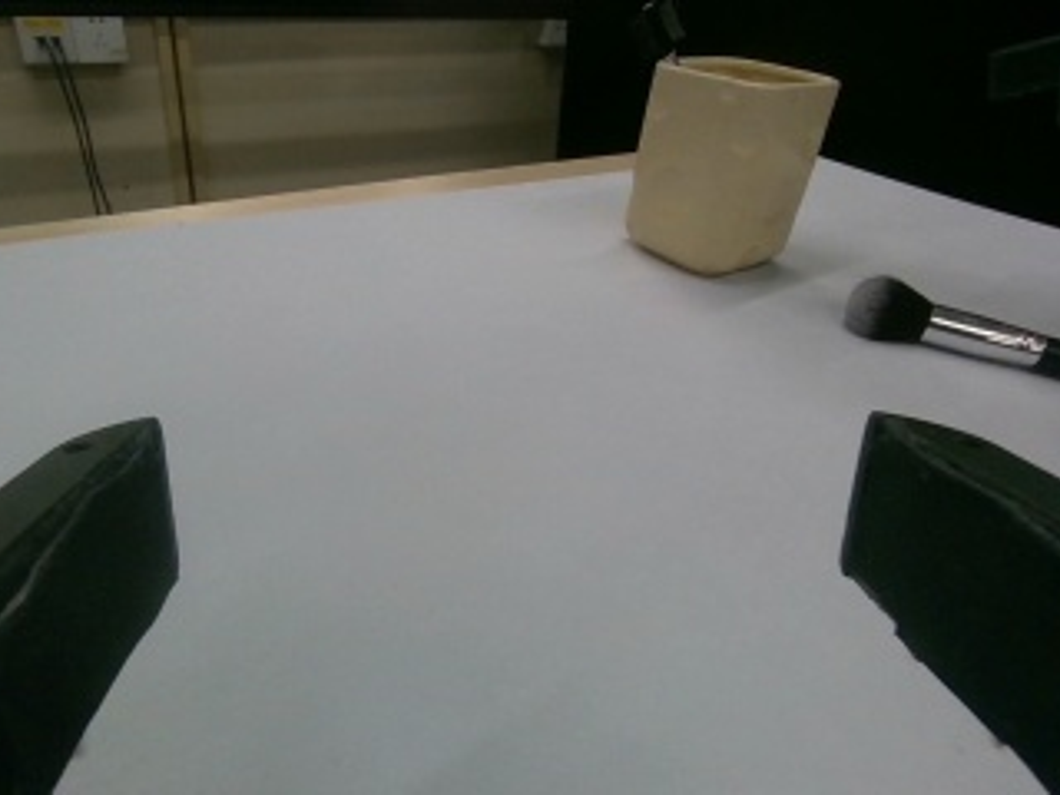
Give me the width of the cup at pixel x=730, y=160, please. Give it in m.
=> 0.096 m.
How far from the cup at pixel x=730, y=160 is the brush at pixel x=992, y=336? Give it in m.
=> 0.156 m.
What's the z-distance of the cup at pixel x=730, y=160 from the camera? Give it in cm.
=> 38.5 cm.
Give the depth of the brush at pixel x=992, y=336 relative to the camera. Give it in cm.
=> 35.5 cm.
